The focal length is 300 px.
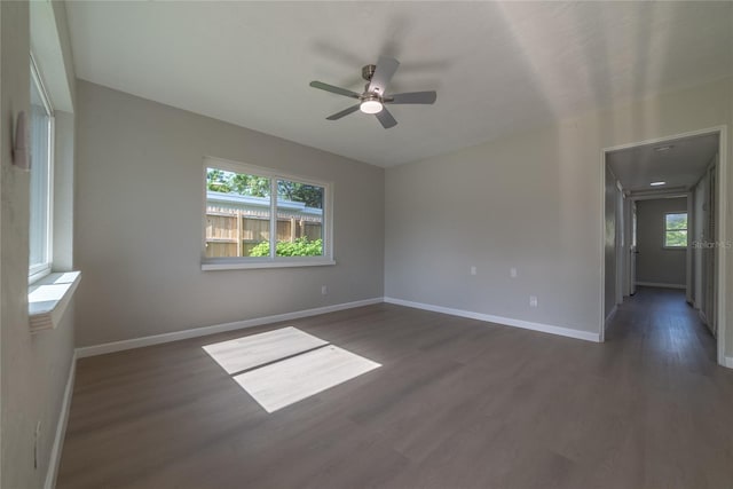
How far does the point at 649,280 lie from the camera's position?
8242mm

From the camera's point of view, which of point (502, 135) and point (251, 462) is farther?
point (502, 135)

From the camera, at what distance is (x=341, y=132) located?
403 centimetres

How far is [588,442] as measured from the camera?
1.71 m

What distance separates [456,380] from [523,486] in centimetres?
106

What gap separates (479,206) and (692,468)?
343 cm

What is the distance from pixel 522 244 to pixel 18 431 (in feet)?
14.8

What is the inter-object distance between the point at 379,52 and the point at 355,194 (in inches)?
119

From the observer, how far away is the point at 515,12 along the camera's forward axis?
1.97 meters

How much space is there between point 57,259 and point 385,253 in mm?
4469

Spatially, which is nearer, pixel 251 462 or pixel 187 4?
pixel 251 462

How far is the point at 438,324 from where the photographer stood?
13.6 feet

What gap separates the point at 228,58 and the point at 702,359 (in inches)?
203

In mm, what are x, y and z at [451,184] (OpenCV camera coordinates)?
(1368, -955, 4820)

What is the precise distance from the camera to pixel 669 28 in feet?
6.85

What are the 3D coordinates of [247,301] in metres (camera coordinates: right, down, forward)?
(-1.54, 0.75, 3.91)

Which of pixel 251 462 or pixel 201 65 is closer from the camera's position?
pixel 251 462

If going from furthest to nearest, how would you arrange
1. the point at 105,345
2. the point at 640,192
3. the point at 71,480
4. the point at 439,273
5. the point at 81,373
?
the point at 640,192, the point at 439,273, the point at 105,345, the point at 81,373, the point at 71,480

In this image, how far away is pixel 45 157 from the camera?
211 cm

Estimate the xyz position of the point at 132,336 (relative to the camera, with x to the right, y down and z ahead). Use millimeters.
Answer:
(-2393, 936, 3072)

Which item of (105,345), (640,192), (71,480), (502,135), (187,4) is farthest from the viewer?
(640,192)

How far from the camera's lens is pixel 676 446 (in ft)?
5.51

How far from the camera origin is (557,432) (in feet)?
5.89
